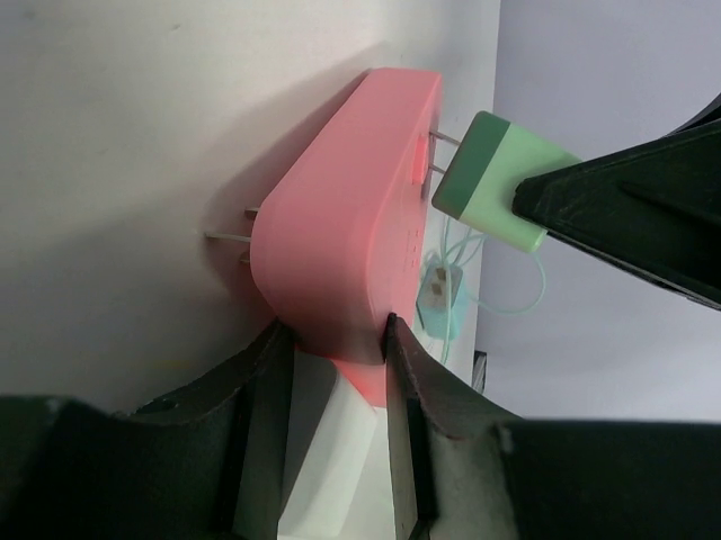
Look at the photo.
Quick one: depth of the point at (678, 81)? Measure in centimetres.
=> 44.5 cm
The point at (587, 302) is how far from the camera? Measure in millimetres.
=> 591 mm
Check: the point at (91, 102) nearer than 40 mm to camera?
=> No
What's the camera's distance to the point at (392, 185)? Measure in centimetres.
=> 11.8 cm
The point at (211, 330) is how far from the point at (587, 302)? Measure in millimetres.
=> 581 mm
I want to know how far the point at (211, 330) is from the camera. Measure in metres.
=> 0.130 m
